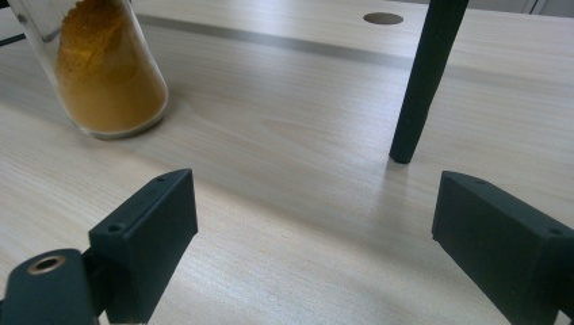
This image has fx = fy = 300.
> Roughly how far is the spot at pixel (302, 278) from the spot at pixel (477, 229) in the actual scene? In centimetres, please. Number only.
7.7
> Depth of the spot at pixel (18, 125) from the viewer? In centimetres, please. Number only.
22.7
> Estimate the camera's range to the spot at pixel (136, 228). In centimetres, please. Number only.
6.3
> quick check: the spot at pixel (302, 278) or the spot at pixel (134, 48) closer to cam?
spot at pixel (302, 278)
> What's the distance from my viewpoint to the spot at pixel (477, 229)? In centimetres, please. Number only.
8.0
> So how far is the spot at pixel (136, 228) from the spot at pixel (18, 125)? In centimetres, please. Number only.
24.5
